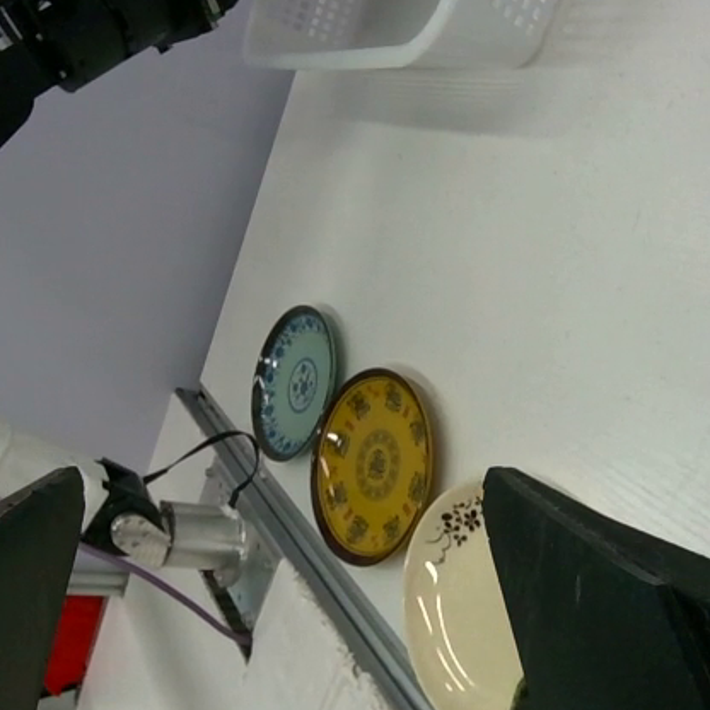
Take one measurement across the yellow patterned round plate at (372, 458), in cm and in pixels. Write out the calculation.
True span ≈ 14.7 cm
Edge pixels: (372, 369), (372, 564)
Span in pixels = 564 - 369 = 195 px
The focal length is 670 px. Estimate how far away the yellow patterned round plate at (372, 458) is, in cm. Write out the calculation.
Depth = focal length * true span / span in pixels = 670 * 14.7 / 195 = 50.5 cm
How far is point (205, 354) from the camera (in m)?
0.929
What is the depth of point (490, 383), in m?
0.436
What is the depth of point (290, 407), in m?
0.651
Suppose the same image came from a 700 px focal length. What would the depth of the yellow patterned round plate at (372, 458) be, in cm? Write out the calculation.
Depth = focal length * true span / span in pixels = 700 * 14.7 / 195 = 52.8 cm
